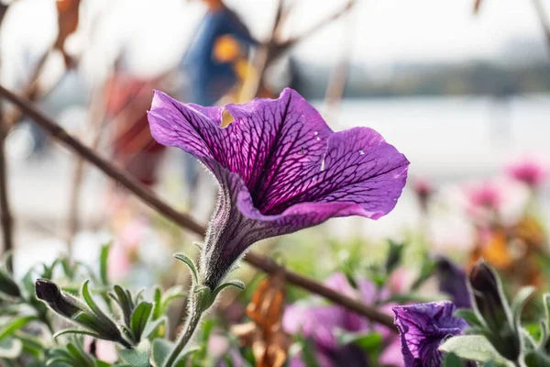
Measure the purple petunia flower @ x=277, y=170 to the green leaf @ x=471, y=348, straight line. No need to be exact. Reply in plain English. Roughly 73 mm in a straight line.
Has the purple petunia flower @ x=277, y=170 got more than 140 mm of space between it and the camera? Yep
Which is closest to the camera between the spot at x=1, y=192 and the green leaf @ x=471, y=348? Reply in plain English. The green leaf @ x=471, y=348 is closer to the camera.
